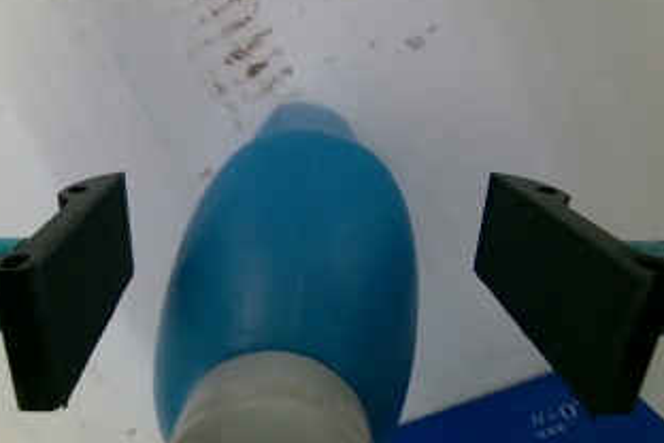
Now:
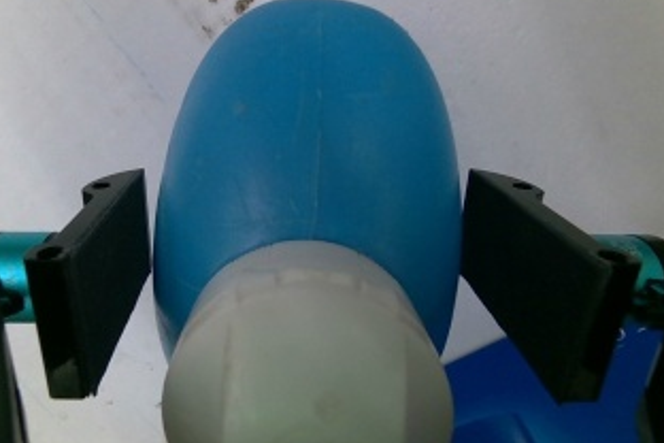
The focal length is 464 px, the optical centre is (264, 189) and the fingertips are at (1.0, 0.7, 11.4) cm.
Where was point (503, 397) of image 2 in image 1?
out of view
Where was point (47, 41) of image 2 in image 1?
[70, 80]
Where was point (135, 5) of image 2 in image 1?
[156, 58]
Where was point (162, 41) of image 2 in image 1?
[177, 93]
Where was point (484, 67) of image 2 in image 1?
[470, 150]
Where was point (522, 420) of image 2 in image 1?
out of view
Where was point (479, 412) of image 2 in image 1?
out of view
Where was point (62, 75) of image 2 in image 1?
[80, 112]
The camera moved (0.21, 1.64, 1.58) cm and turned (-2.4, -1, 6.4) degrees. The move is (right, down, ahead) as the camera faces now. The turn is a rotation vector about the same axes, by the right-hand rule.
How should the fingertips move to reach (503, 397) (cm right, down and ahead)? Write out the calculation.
Match in image 1: out of view, so can't triangulate
Depth by eye ≈ 21.7 cm
Right of the camera = (x - centre x) × depth / focal length = (503 - 264) × 21.7 / 464 = 11.2 cm
Down from the camera = (y - centre y) × depth / focal length = (397 - 189) × 21.7 / 464 = 9.7 cm
Offset = (right, down, depth) - fingertips = (11.2, 9.7, 21.7) - (1.0, 0.7, 11.4) = (10.2, 9.0, 10.3) cm
Between the fingers? no
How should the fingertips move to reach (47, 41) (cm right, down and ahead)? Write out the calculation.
Match in image 1: (70, 80)
Lens distortion: small
Without the rotation = (70, 80) rotated by (2.4, 1, -6.4) degrees = (66, 82)
Parallax in y = 82 - 41 = 41 px
Pixels from centre = 82 - 189 = -107 px
Depth = (focal length × move down - pixels from centre × move ahead) / parallax = (464 × 1.64 - (-107) × 1.58) / 41 = (760.96 - (-169.06)) / 41 = 930.02 / 41 = 22.7 cm
Right of the camera = (x - centre x) × depth / focal length = (47 - 264) × 22.7 / 464 = -10.6 cm
Down from the camera = (y - centre y) × depth / focal length = (41 - 189) × 22.7 / 464 = -7.2 cm
Offset = (right, down, depth) - fingertips = (-10.6, -7.2, 22.7) - (1.0, 0.7, 11.4) = (-11.6, -7.9, 11.3) cm
Between the fingers? no
